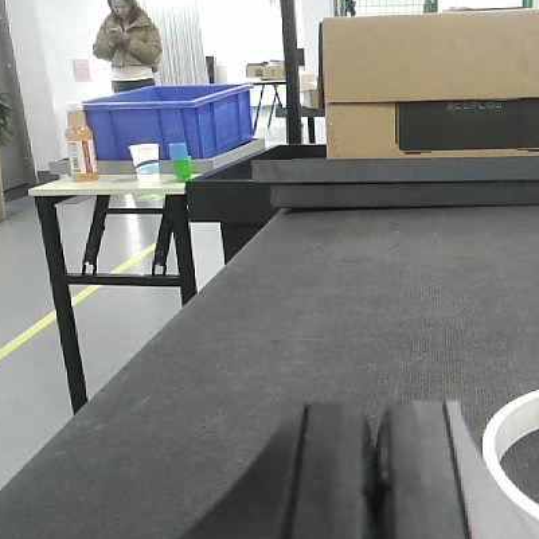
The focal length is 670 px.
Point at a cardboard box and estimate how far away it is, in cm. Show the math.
Position in the image: (528, 81)
Edges: (476, 12), (480, 155)
Size in pixels = sqrt((480 - 476)^2 + (155 - 12)^2) = 143 px
Physical size ≈ 21.0 cm
Depth = focal length * physical size / size in pixels = 670 * 21.0 / 143 = 98.4 cm
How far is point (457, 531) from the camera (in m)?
0.079
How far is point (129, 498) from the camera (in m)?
0.394
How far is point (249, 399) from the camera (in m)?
0.496
